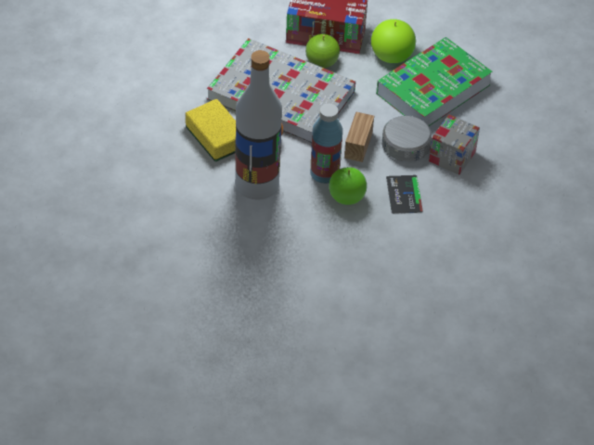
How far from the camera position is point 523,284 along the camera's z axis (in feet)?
10.096

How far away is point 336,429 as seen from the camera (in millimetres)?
2877

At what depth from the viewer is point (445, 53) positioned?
3376 millimetres

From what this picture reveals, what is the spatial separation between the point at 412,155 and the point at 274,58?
12.89 inches

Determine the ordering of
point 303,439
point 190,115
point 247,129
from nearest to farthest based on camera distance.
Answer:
1. point 303,439
2. point 247,129
3. point 190,115

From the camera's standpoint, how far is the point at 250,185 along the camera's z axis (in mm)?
3155

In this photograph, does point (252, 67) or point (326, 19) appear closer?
point (252, 67)

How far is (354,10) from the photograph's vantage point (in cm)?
338.3

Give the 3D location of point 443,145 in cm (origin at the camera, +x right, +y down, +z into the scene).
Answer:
(25.0, -13.2, 319.9)

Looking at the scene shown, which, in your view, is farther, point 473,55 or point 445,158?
point 473,55

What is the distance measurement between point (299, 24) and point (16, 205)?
0.626 m

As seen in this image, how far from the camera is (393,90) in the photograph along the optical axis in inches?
130.32

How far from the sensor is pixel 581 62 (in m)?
3.422

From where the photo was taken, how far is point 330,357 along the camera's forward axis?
2.967 meters

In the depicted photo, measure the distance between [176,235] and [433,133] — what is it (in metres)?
0.505

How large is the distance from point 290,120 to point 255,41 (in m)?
0.206

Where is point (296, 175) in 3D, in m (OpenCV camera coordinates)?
(-0.001, -0.081, 3.217)
